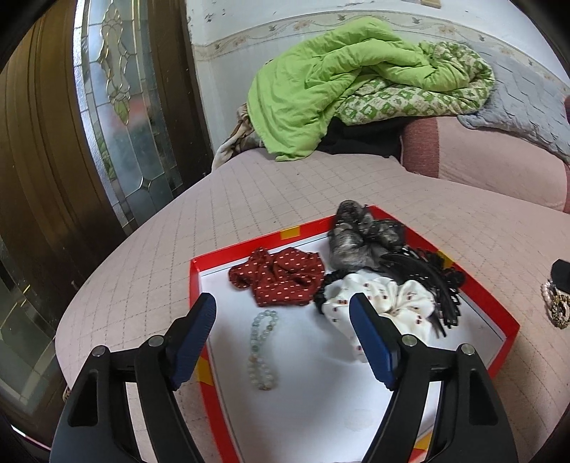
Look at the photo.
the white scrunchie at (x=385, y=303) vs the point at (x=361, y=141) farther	The point at (x=361, y=141)
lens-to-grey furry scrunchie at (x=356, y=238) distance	224 mm
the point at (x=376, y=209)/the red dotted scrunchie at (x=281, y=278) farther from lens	The point at (x=376, y=209)
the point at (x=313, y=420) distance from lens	114 mm
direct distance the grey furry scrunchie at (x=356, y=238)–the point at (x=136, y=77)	926 mm
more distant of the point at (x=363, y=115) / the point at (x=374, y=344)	The point at (x=363, y=115)
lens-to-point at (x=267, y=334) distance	179 mm
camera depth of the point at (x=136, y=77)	515 mm
